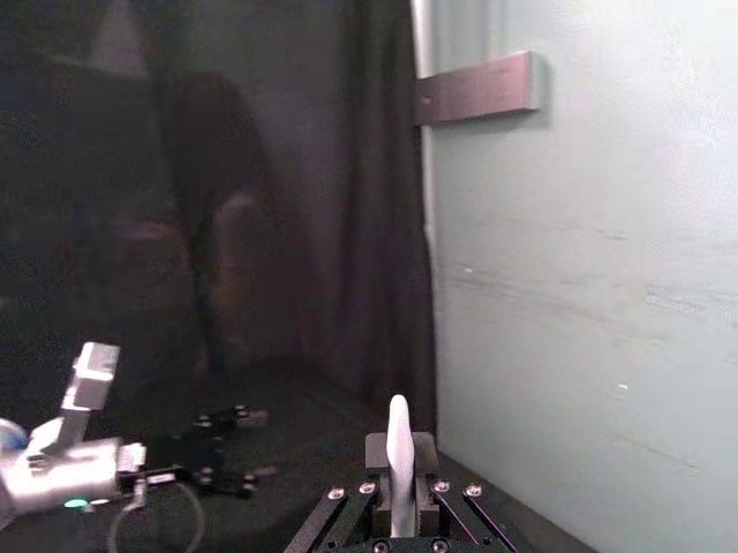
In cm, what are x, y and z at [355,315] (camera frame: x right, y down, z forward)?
(-2.9, 8.5, 102.1)

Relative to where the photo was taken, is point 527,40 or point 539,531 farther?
point 527,40

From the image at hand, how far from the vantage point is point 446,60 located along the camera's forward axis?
0.874 metres

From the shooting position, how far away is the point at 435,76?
0.864 metres

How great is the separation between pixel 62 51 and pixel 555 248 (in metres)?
0.858

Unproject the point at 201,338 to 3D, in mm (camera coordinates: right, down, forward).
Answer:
(-341, 125, 925)

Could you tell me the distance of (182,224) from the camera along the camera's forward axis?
848 millimetres

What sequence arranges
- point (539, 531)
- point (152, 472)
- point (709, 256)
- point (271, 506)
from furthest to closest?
point (709, 256), point (271, 506), point (539, 531), point (152, 472)

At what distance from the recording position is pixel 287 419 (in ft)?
2.474

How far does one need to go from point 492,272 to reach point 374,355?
1.110ft

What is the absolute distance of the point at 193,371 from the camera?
0.933m

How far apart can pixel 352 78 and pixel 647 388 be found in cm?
76.0

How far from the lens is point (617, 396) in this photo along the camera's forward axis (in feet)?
2.414

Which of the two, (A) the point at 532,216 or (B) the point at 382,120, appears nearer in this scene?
(A) the point at 532,216

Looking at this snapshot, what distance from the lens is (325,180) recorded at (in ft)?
3.062

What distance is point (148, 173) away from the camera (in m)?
0.798

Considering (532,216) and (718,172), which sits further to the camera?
(532,216)

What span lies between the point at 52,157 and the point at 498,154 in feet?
2.488

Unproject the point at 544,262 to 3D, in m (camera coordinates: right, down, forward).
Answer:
(0.309, -0.026, 0.794)

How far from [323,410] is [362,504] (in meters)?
0.678

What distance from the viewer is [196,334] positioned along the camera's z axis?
919mm

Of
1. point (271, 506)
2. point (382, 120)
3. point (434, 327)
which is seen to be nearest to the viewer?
point (271, 506)

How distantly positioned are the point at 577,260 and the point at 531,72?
1.029ft
